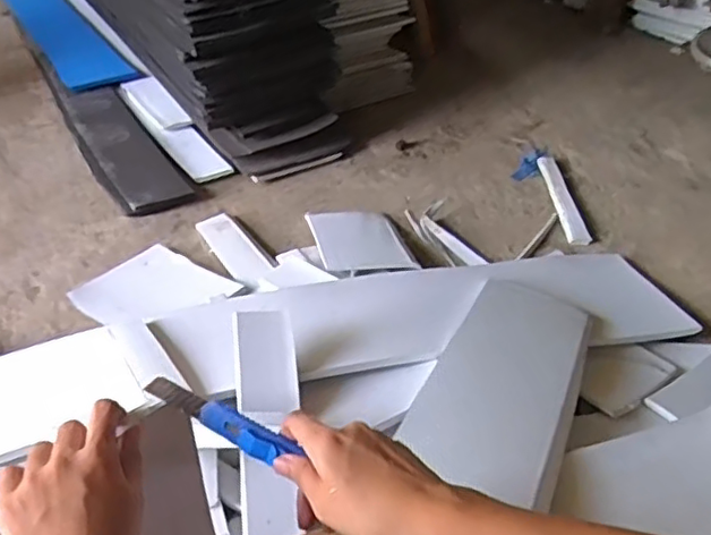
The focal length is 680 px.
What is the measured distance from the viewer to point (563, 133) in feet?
4.885

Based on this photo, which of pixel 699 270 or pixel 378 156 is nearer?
pixel 699 270

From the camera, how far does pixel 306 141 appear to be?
1.363 m

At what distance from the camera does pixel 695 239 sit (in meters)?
1.187

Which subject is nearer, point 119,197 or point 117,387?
point 117,387

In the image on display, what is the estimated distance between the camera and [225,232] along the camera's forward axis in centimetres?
120.1

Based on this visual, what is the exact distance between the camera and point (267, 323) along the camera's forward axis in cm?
82.9

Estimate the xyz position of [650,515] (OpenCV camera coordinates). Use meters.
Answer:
(0.314, 0.263, 0.721)

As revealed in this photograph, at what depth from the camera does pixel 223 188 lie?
1.333 metres

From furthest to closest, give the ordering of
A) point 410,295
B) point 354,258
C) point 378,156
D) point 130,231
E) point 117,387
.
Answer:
1. point 378,156
2. point 130,231
3. point 354,258
4. point 410,295
5. point 117,387

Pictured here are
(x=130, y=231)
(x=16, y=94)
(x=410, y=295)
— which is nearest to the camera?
(x=410, y=295)

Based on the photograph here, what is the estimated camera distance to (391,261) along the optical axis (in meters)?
1.115

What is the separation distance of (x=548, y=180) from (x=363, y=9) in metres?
0.592

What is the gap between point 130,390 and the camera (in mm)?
798

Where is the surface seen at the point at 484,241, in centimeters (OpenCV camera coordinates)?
(22.8, -4.5, 120.2)

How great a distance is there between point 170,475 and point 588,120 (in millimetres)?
1300

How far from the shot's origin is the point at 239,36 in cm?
120.2

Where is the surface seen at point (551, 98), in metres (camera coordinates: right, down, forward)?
(0.465, -0.400, 1.605)

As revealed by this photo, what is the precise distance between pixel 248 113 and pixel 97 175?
0.329m

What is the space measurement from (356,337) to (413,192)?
0.520 meters

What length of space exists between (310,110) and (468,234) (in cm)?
40.5

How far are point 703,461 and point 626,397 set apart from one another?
14.7 cm
